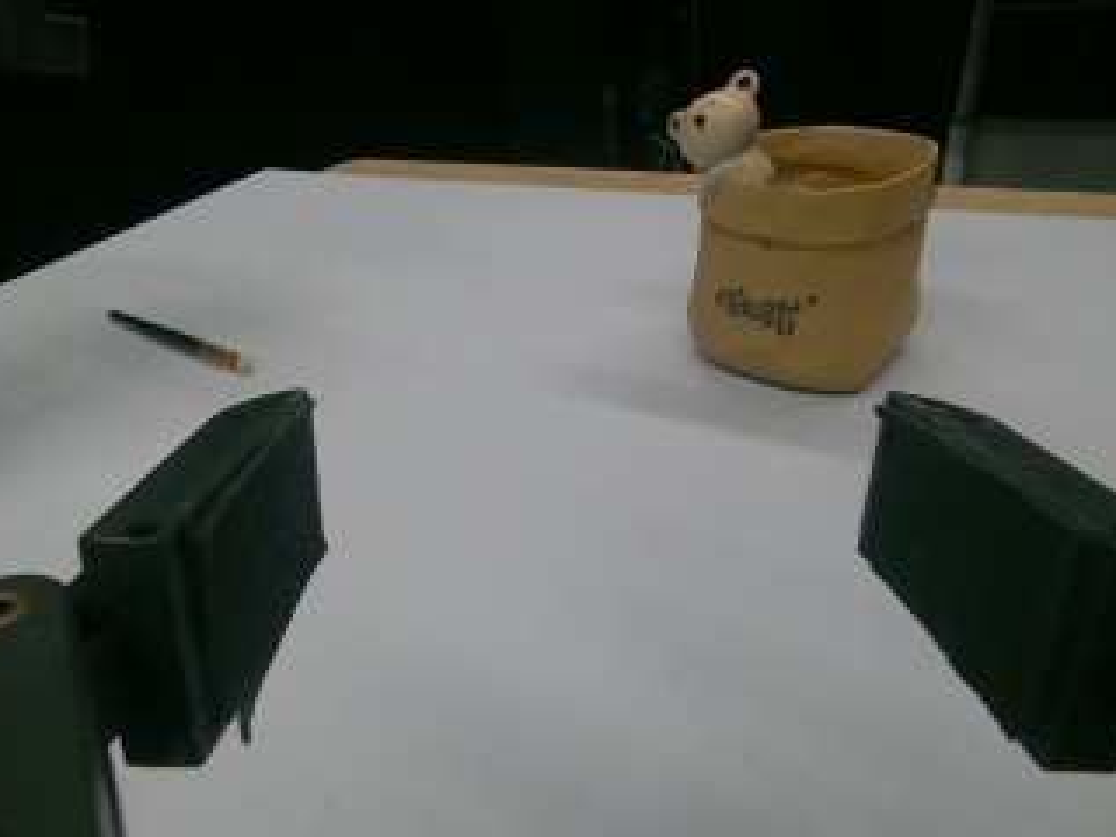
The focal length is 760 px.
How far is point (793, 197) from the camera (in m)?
0.241
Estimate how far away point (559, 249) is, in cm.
43.4
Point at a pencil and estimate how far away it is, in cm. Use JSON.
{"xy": [179, 340], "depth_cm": 39.4}
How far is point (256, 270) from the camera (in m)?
0.474
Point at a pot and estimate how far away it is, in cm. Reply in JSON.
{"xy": [807, 263], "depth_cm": 24.9}
